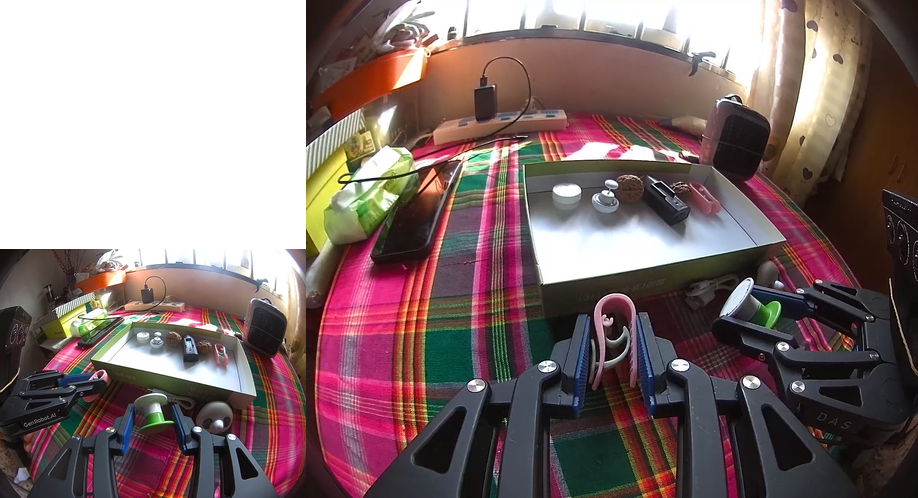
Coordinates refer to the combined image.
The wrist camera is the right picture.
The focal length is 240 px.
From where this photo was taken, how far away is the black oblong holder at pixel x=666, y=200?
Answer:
23cm
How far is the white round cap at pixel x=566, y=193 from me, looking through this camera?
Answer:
20cm
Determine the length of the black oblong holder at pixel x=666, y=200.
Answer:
6cm
